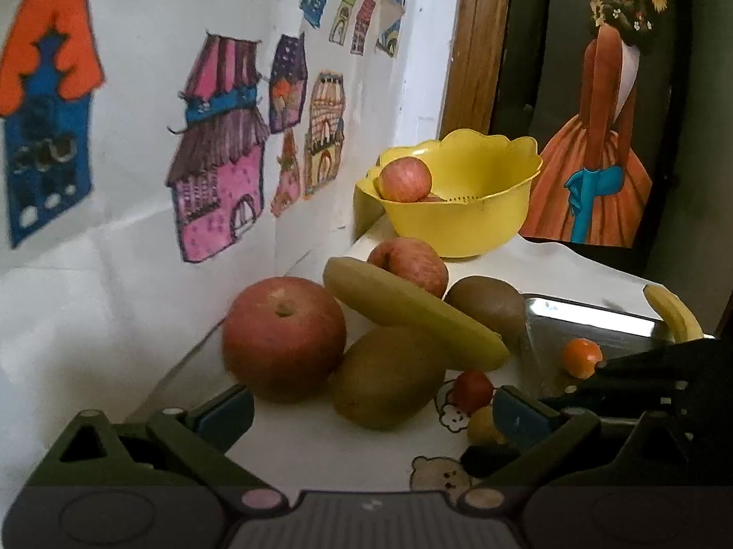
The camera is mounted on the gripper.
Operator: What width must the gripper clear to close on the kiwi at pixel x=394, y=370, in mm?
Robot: 50 mm
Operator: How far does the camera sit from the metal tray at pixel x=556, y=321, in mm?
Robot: 336 mm
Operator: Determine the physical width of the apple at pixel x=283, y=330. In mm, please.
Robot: 65 mm
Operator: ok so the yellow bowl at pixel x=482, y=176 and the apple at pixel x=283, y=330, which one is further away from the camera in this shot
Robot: the yellow bowl
